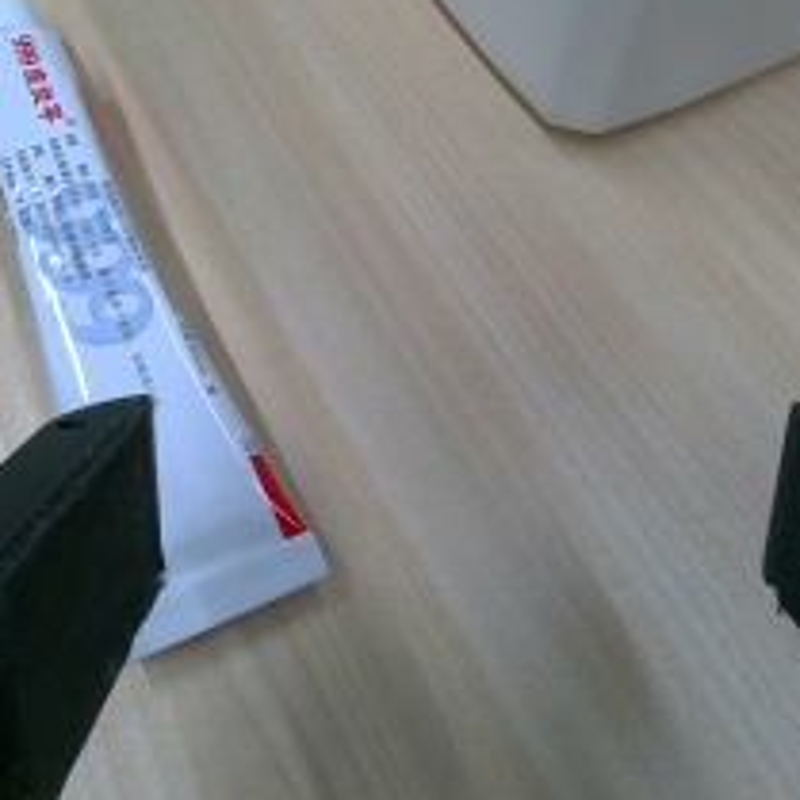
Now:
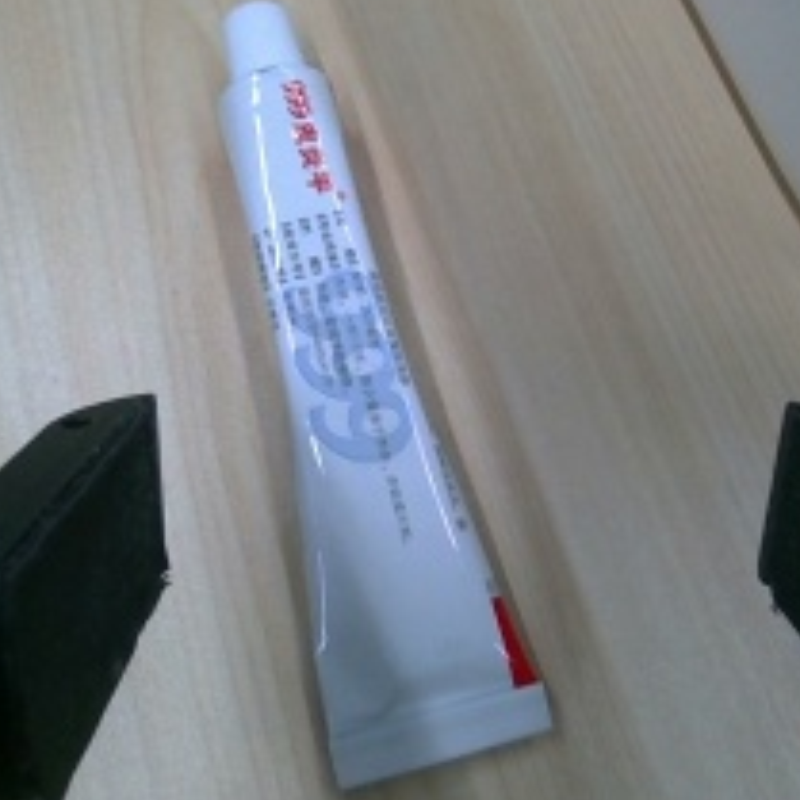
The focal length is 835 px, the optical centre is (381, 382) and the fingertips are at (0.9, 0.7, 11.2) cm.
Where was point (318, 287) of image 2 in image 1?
[53, 200]
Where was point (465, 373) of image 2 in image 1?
[223, 278]
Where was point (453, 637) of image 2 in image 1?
[216, 496]
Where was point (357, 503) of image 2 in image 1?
[106, 382]
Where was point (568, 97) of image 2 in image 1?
[302, 42]
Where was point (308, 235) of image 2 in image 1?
[41, 158]
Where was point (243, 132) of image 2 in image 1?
out of view
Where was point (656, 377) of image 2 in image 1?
[408, 255]
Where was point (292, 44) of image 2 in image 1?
[25, 11]
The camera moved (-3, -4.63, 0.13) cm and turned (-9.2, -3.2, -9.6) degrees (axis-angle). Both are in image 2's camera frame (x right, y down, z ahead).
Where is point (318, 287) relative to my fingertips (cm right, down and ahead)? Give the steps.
Match in image 1: (53, 200)
Lens distortion: small
Without the rotation = (53, 200) rotated by (9.2, 3.2, 9.6) degrees = (137, 7)
Shift in y = 7 − 287 = -280 px
Pixels from centre = 7 − 382 = -375 px
Depth = (focal length × move down − pixels from centre × move ahead) ÷ shift = (835 × (-4.63) − (-375) × 0.13) ÷ (-280) = (-3866.05 − (-48.75)) ÷ (-280) = -3817.3 ÷ (-280) = 13.6 cm
Right of the camera = (x − centre x) × depth ÷ focal length = (318 − 381) × 13.6 ÷ 835 = -1.0 cm
Down from the camera = (y − centre y) × depth ÷ focal length = (287 − 382) × 13.6 ÷ 835 = -1.5 cm
From the fingertips = (right, down, depth) − fingertips = (-1.0, -1.5, 13.6) − (0.9, 0.7, 11.2) = (-1.9, -2.2, 2.4) cm
Between the fingers? no
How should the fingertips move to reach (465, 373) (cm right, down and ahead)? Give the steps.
Match in image 1: (223, 278)
Lens distortion: small
Without the rotation = (223, 278) rotated by (9.2, 3.2, 9.6) degrees = (297, 118)
Shift in y = 118 − 373 = -255 px
Pixels from centre = 118 − 382 = -264 px
Depth = (focal length × move down − pixels from centre × move ahead) ÷ shift = (835 × (-4.63) − (-264) × 0.13) ÷ (-255) = (-3866.05 − (-34.32)) ÷ (-255) = -3831.73 ÷ (-255) = 15.0 cm
Right of the camera = (x − centre x) × depth ÷ focal length = (465 − 381) × 15.0 ÷ 835 = 1.5 cm
Down from the camera = (y − centre y) × depth ÷ focal length = (373 − 382) × 15.0 ÷ 835 = -0.2 cm
From the fingertips = (right, down, depth) − fingertips = (1.5, -0.2, 15.0) − (0.9, 0.7, 11.2) = (0.6, -0.9, 3.8) cm
Between the fingers? no
